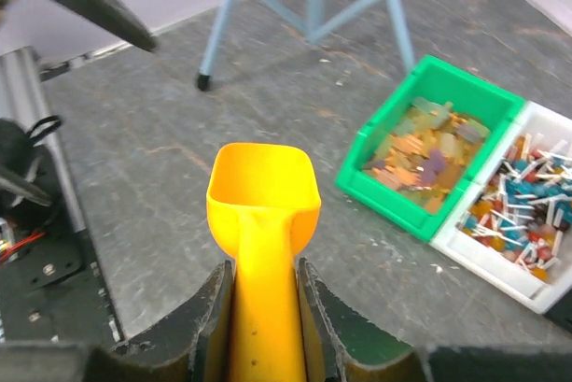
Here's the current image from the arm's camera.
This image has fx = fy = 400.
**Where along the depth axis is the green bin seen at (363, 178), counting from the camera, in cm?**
43.6 cm

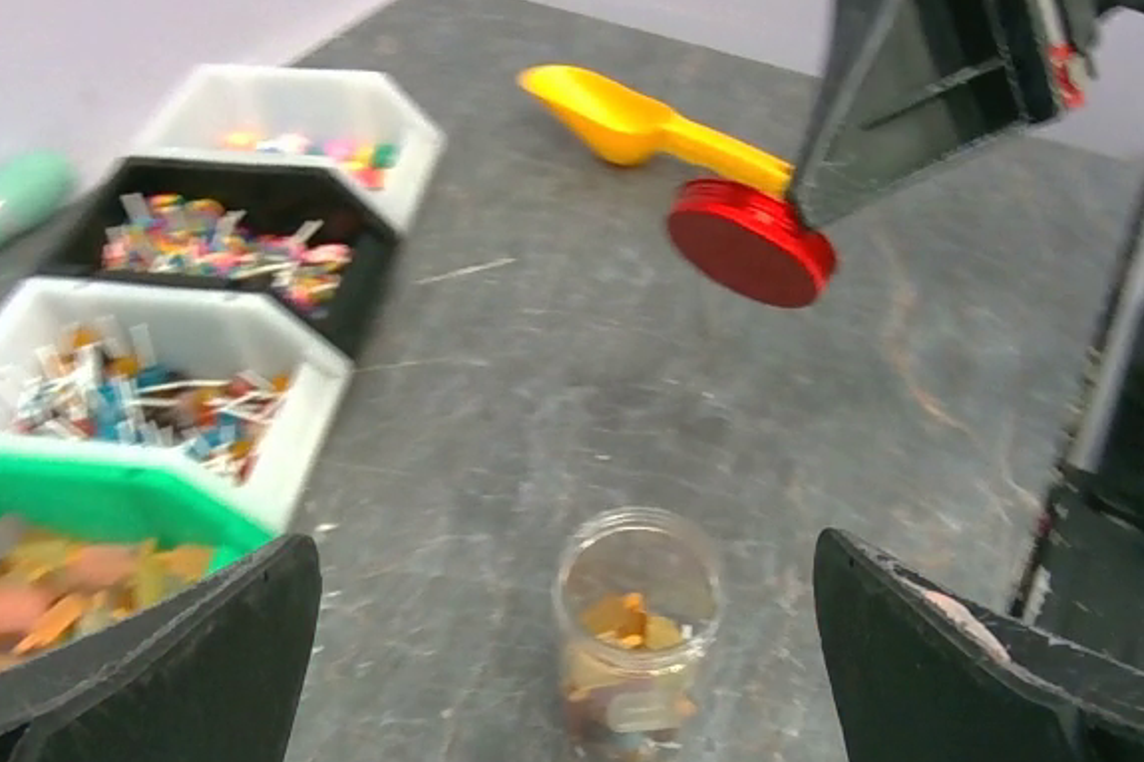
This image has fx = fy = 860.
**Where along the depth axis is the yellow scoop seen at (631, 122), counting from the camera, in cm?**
64.1 cm

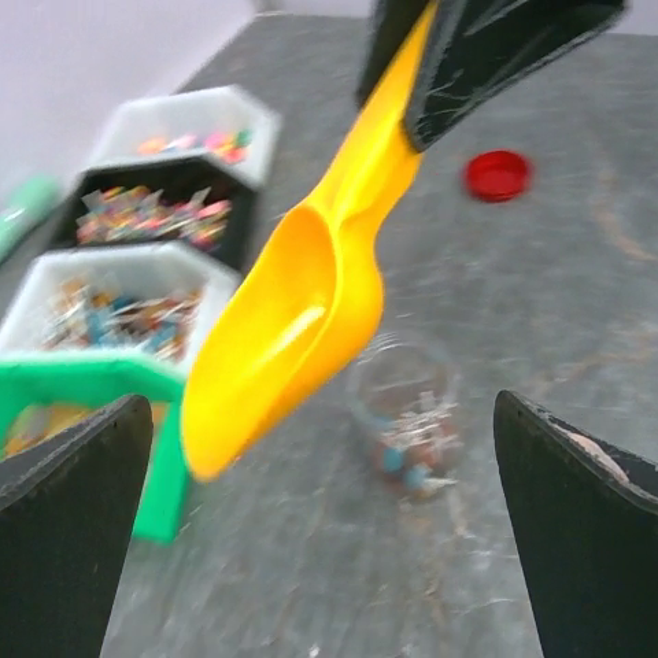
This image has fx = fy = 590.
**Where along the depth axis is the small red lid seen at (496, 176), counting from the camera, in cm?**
58.0 cm

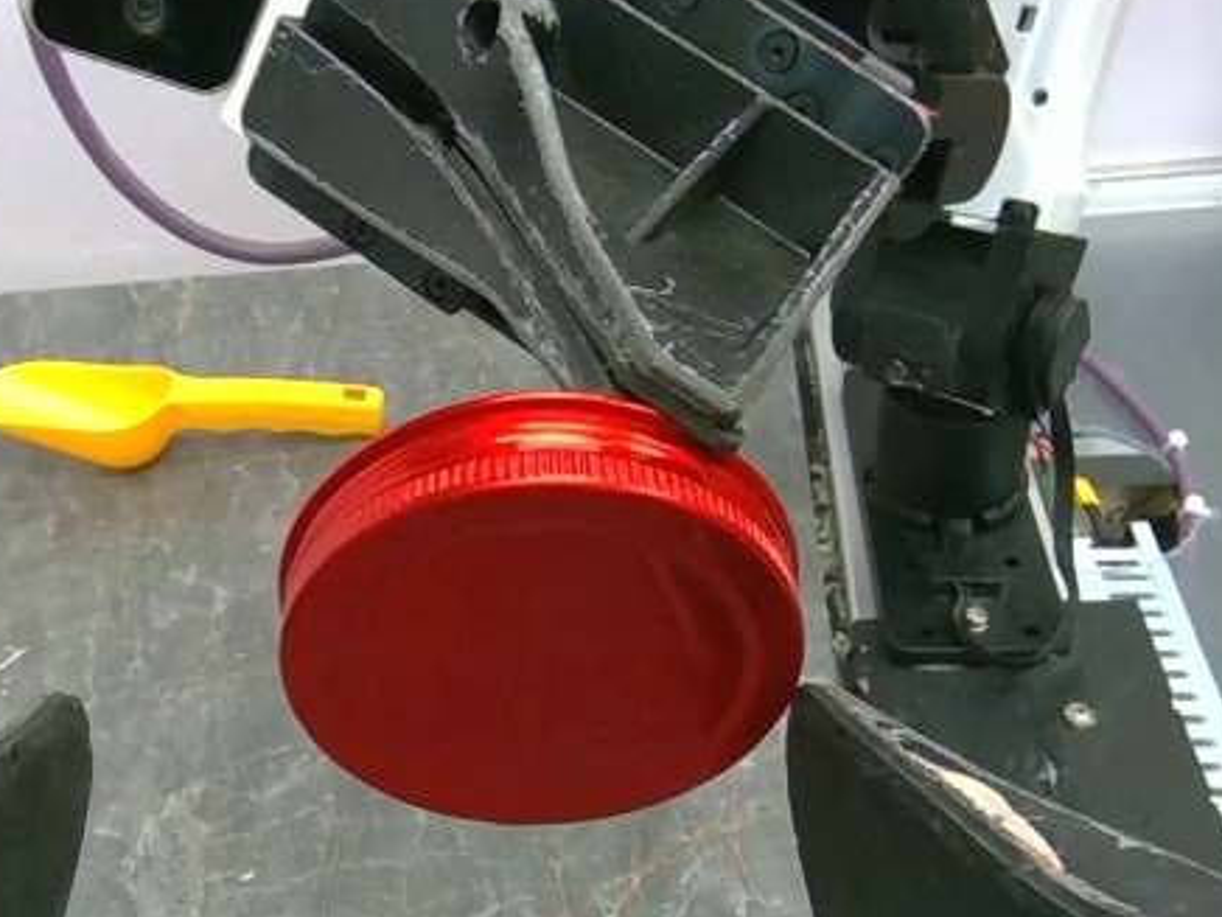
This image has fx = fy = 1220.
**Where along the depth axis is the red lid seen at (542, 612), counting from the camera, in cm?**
13.5 cm

